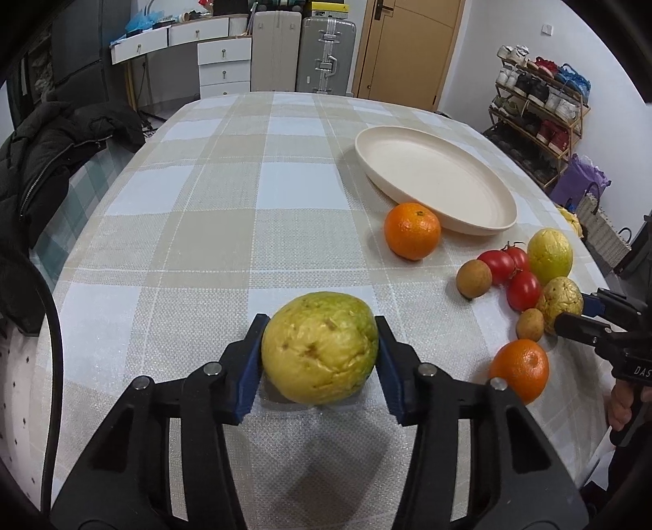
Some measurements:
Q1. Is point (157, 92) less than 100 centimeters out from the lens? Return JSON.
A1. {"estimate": false}

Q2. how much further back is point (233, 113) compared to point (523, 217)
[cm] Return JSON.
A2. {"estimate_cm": 8}

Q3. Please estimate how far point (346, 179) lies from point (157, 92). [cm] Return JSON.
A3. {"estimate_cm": 218}

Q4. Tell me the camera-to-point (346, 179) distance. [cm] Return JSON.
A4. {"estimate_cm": 23}

